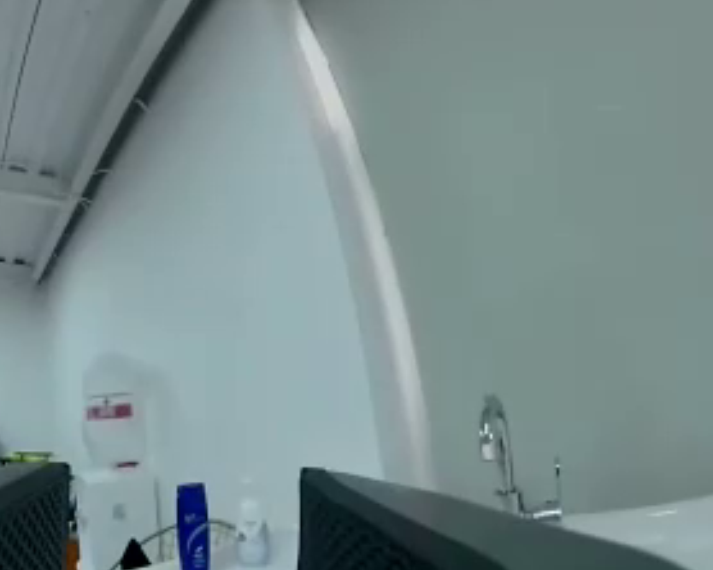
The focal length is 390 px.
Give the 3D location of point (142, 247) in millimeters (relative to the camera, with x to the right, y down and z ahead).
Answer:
(-968, -180, 1592)

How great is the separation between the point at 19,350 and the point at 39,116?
2650 millimetres

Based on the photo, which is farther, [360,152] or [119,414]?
[119,414]

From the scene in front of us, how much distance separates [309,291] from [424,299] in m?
0.269

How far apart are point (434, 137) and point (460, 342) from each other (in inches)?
18.85

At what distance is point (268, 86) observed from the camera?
1118mm

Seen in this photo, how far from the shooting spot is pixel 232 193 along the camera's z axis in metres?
1.183

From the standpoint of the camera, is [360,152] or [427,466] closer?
[427,466]

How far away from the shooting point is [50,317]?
289.7cm

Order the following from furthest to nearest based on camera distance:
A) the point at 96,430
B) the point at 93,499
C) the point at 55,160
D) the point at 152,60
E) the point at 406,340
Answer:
the point at 55,160, the point at 152,60, the point at 96,430, the point at 93,499, the point at 406,340

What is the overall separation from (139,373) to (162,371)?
0.454ft

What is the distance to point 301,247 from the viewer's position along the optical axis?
978mm

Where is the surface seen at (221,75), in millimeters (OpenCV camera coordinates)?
(-447, -793, 1290)

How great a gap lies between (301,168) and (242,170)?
0.876 ft

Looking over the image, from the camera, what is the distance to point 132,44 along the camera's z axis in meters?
1.515

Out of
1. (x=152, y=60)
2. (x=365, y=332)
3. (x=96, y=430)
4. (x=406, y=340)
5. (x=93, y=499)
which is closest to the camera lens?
(x=365, y=332)

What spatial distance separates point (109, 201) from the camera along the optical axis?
6.610ft

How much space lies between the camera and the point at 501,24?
86.4cm

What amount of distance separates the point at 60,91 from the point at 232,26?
1.158 m

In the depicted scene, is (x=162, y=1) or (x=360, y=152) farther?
(x=162, y=1)

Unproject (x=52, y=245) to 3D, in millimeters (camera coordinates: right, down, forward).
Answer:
(-2574, -370, 2626)

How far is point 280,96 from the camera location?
107.8 cm

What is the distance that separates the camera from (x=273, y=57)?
1.111 meters
